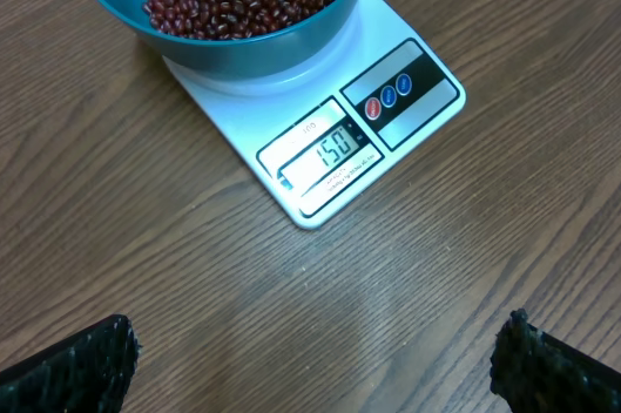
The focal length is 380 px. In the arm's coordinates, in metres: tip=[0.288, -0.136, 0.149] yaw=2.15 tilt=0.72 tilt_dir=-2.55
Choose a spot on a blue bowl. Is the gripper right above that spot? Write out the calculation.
Blue bowl: pixel (245, 59)
Going straight down, the gripper lands at: (322, 317)
Offset right in the image: about -0.040 m
Offset up in the image: about 0.130 m
Image right, in the arm's axes = (cos(yaw), sin(yaw)) = (cos(2.15), sin(2.15)) = (-0.547, 0.837)
Image up, in the arm's axes = (-sin(yaw), cos(yaw)) = (-0.837, -0.547)
Move = offset right * image right + offset up * image up = -0.040 * (-0.547, 0.837) + 0.130 * (-0.837, -0.547) = (-0.087, -0.105) m
New position = tip + move = (0.288, -0.136) + (-0.087, -0.105) = (0.201, -0.241) m
Length of the move = sqrt((-0.087)^2 + (-0.105)^2) = 0.136 m
Lined up (within 0.02 m)? 0.136 >= 0.02, so no
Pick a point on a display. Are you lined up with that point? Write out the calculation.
Display: pixel (335, 147)
Going straight down, the gripper lands at: (322, 317)
Offset right in the image: about 0.008 m
Offset up in the image: about 0.111 m
Image right, in the arm's axes = (cos(yaw), sin(yaw)) = (cos(2.15), sin(2.15)) = (-0.547, 0.837)
Image up, in the arm's axes = (-sin(yaw), cos(yaw)) = (-0.837, -0.547)
Move = offset right * image right + offset up * image up = 0.008 * (-0.547, 0.837) + 0.111 * (-0.837, -0.547) = (-0.097, -0.054) m
New position = tip + move = (0.288, -0.136) + (-0.097, -0.054) = (0.191, -0.190) m
Length of the move = sqrt((-0.097)^2 + (-0.054)^2) = 0.111 m
Lined up (within 0.02 m)? 0.111 >= 0.02, so no
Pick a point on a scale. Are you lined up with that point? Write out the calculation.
Scale: pixel (322, 123)
Going straight down, the gripper lands at: (322, 317)
Offset right in the image: about -0.001 m
Offset up in the image: about 0.126 m
Image right, in the arm's axes = (cos(yaw), sin(yaw)) = (cos(2.15), sin(2.15)) = (-0.547, 0.837)
Image up, in the arm's axes = (-sin(yaw), cos(yaw)) = (-0.837, -0.547)
Move = offset right * image right + offset up * image up = -0.001 * (-0.547, 0.837) + 0.126 * (-0.837, -0.547) = (-0.105, -0.070) m
New position = tip + move = (0.288, -0.136) + (-0.105, -0.070) = (0.183, -0.206) m
Length of the move = sqrt((-0.105)^2 + (-0.070)^2) = 0.126 m
Lined up (within 0.02 m)? 0.126 >= 0.02, so no
